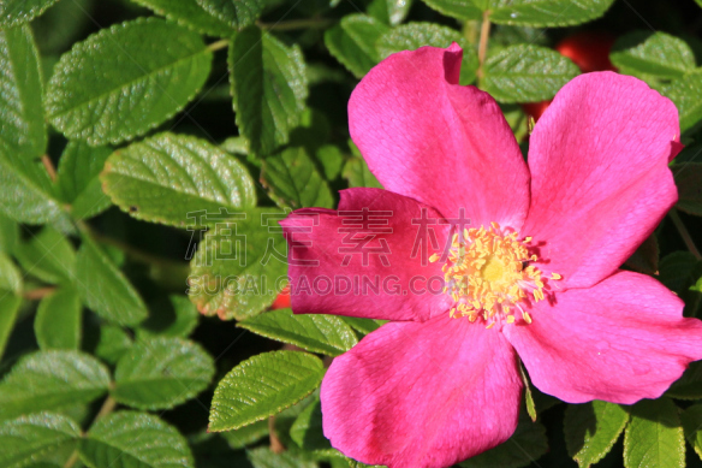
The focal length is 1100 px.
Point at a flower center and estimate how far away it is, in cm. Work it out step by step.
Pixel: (493, 276)
Edges: (433, 255), (540, 300)
Size in the image = √((540 - 433)² + (300 - 255)²) = 116 px
True size ≈ 2.1 cm
Depth = focal length · true size / size in the image = 1100 · 2.1 / 116 = 19.9 cm
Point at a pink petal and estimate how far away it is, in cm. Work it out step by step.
Pixel: (599, 173)
Edges: (570, 286), (625, 77)
Size in the image = √((625 - 570)² + (286 - 77)²) = 216 px
True size ≈ 3.5 cm
Depth = focal length · true size / size in the image = 1100 · 3.5 / 216 = 17.8 cm
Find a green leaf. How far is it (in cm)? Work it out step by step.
Pixel: (126, 80)
Edges: (48, 114), (203, 46)
Size in the image = √((203 - 48)² + (114 - 46)²) = 169 px
True size ≈ 3.2 cm
Depth = focal length · true size / size in the image = 1100 · 3.2 / 169 = 20.8 cm
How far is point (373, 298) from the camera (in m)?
0.189
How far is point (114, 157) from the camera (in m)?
0.213
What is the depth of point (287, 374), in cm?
19.4
